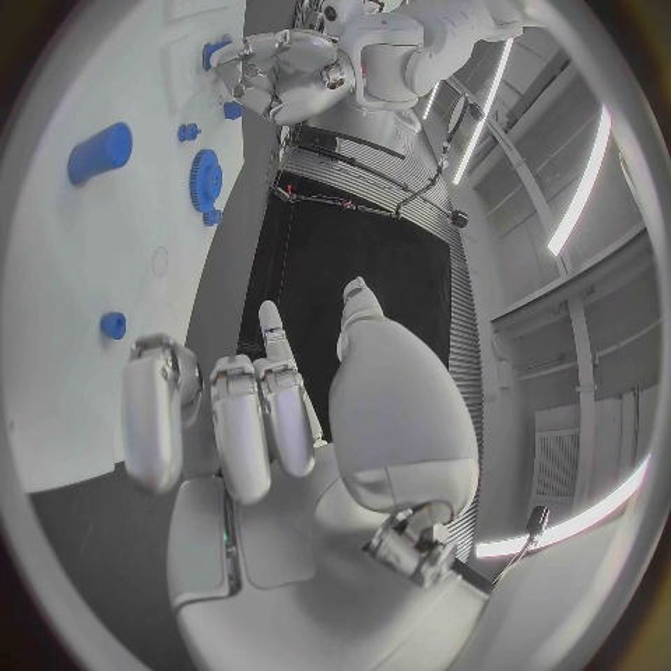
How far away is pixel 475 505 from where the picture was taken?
103.6cm

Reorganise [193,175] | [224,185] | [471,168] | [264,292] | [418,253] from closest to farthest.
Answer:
[193,175]
[224,185]
[264,292]
[418,253]
[471,168]

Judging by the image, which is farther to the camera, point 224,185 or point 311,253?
point 311,253

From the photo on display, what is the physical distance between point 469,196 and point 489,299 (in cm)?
142.3

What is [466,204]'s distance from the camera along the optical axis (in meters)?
1.94

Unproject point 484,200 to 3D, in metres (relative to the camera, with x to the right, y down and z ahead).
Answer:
(2.590, -1.806, 2.206)

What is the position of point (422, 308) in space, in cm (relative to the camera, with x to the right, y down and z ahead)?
(62.6, -14.5, 116.9)

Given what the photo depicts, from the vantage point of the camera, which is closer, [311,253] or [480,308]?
[311,253]

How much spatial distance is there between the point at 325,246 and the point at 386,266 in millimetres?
396

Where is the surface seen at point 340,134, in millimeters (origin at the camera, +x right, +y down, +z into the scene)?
(37, -543, 500)

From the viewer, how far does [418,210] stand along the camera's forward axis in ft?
4.67

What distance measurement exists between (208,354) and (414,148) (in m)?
3.02

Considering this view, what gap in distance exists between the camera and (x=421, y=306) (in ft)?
3.82

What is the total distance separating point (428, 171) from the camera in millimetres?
1918

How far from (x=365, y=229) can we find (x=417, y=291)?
0.47 metres

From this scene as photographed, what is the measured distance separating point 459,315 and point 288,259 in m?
1.42

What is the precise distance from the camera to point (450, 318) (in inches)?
49.93

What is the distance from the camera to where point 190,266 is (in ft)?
0.62

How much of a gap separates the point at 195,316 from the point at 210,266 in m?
0.07

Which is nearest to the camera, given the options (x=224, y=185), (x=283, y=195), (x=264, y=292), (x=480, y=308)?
(x=224, y=185)

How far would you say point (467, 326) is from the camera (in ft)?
4.63

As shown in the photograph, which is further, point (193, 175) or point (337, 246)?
point (337, 246)

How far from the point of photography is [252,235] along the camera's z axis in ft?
1.64
